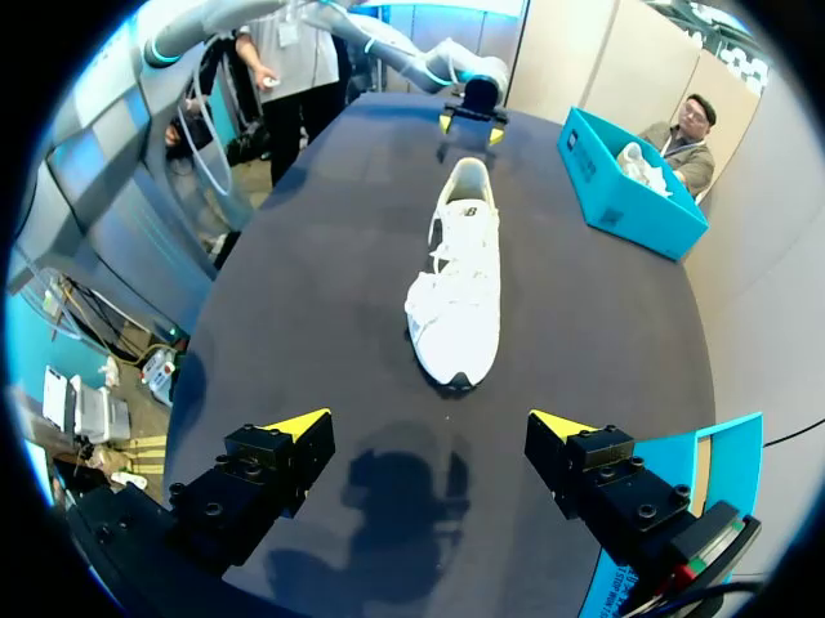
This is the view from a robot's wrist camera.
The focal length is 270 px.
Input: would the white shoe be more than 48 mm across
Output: yes
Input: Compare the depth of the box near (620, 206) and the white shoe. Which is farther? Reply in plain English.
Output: The more distant is the box.
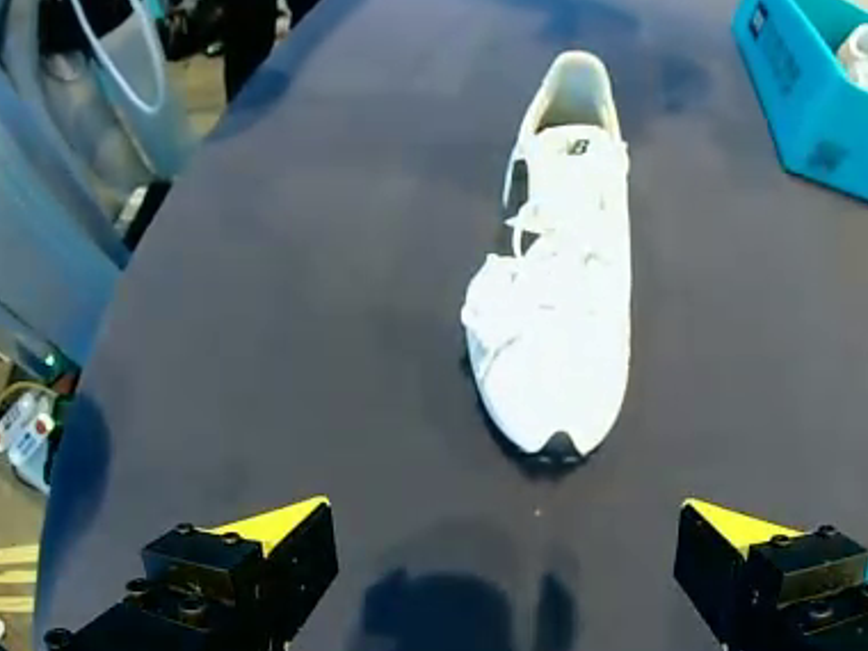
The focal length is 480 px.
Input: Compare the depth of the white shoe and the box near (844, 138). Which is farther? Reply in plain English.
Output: The more distant is the box.
